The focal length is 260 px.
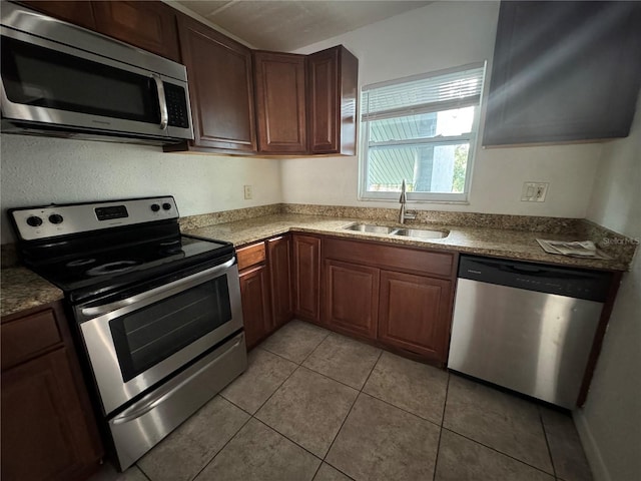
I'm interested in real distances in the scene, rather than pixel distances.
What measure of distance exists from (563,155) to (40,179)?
9.58 feet

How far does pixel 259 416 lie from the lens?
4.68 ft

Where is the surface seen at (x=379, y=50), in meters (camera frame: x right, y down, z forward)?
(0.46, -1.49, 2.02)

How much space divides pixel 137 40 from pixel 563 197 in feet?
8.44

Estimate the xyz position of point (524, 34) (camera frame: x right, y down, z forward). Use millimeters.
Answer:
(1063, -1073, 1339)

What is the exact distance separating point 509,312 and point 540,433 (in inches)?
23.8

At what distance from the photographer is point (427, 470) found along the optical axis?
3.79 feet

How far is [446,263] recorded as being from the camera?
154cm

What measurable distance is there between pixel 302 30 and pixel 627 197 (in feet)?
7.61

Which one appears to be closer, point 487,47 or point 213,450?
point 213,450

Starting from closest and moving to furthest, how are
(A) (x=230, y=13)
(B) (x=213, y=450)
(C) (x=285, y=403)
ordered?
(B) (x=213, y=450)
(C) (x=285, y=403)
(A) (x=230, y=13)

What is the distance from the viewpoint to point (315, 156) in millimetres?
2291

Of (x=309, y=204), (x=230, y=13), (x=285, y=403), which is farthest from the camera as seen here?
(x=309, y=204)

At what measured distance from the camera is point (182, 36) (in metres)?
1.45

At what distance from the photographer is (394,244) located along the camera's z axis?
1.67 m

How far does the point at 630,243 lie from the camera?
111cm

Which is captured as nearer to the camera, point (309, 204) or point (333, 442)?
point (333, 442)

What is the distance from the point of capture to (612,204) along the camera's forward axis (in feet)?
4.31

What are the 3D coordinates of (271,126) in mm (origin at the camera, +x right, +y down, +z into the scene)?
(-377, -882, 1993)

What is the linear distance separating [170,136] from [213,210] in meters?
0.79

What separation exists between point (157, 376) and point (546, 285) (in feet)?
6.44

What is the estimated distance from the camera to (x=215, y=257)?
1433 millimetres

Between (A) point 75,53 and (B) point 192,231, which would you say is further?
(B) point 192,231
